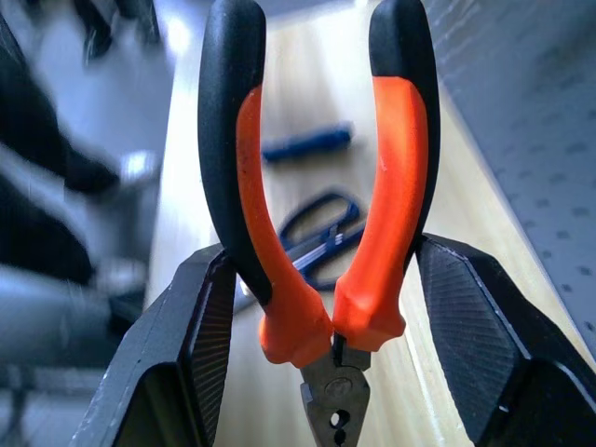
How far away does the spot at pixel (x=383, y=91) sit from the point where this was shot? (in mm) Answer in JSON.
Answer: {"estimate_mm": 84}
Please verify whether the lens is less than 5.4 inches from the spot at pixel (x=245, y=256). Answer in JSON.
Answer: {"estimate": true}
